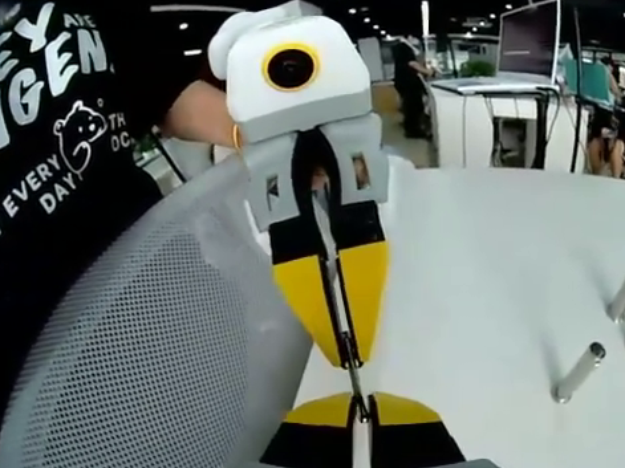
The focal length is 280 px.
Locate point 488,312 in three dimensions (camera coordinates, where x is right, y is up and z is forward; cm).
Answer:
(15.9, -6.8, 21.2)

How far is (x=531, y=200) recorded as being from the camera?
343 millimetres

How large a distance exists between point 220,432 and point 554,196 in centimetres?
56.4

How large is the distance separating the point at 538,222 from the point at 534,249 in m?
0.073

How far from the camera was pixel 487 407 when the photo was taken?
14.2cm

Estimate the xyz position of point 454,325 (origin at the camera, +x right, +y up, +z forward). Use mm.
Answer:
(123, -78, 213)

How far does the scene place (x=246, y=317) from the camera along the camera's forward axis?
0.281 metres

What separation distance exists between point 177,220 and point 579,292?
40.3cm

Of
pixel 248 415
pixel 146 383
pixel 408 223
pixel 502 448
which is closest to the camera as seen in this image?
pixel 502 448

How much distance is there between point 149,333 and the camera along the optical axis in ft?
0.626

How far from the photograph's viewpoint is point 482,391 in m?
0.154

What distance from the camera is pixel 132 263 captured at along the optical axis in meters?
0.198

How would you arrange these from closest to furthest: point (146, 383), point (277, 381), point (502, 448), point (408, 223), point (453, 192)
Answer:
point (502, 448), point (146, 383), point (277, 381), point (408, 223), point (453, 192)

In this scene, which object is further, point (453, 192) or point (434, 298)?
point (453, 192)

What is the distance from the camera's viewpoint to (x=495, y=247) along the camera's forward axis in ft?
0.921

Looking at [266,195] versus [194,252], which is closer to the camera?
[266,195]

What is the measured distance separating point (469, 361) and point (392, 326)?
0.250 feet

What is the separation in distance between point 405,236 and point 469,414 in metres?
0.235

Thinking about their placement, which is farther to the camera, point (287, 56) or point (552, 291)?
point (552, 291)

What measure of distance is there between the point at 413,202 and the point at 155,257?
0.360 m

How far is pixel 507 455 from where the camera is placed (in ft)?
0.345

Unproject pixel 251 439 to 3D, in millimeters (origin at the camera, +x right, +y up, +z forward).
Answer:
(-68, -199, 219)

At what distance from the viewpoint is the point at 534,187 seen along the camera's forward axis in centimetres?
37.3
